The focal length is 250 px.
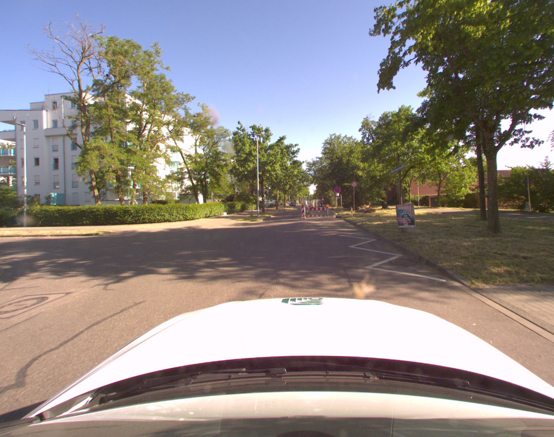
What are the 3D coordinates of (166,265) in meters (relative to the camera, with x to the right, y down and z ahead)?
(-2.93, 1.23, 7.23)

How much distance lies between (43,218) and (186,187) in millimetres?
17303

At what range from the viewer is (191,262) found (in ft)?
24.0

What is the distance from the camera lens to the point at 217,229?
16.8 meters

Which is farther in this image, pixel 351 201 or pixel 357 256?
pixel 351 201

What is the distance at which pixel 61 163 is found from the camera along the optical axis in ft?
133

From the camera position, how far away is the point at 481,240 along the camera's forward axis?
691 cm

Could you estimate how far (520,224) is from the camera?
10110mm

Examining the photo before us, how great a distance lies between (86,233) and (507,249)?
820 inches

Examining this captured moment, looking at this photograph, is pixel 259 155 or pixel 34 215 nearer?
pixel 34 215

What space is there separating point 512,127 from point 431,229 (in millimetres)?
4659

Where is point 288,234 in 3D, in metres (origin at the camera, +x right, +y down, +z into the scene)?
(0.58, 0.74, 12.18)

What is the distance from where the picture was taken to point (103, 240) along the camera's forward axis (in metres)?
13.6

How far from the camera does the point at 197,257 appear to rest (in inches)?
313

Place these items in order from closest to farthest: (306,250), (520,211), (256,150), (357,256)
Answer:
(357,256)
(306,250)
(520,211)
(256,150)

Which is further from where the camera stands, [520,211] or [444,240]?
[520,211]

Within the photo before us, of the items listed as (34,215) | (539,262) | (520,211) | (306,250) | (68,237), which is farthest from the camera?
(34,215)

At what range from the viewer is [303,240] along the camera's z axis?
1005cm

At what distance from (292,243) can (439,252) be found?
4896mm

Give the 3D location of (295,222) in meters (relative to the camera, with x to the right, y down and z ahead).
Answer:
(1.47, 0.31, 18.76)

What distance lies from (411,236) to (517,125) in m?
5.84

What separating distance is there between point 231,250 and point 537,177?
25607 mm

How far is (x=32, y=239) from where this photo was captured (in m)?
16.2
